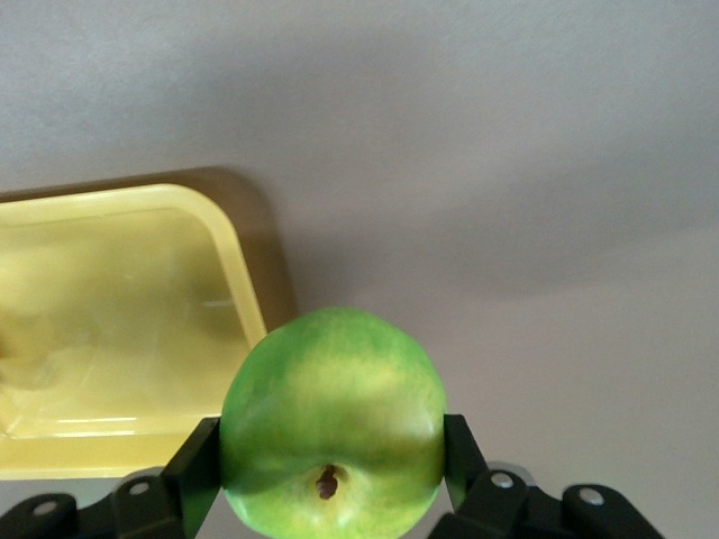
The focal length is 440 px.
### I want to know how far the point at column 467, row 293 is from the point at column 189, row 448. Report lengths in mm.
Around 215 millimeters.

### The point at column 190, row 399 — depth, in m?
Roughly 0.354 meters from the viewpoint.

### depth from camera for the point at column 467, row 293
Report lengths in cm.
Approximately 30.0 centimeters.

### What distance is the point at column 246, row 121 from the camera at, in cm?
About 25.2 centimeters.

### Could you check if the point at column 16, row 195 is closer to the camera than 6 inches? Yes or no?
no

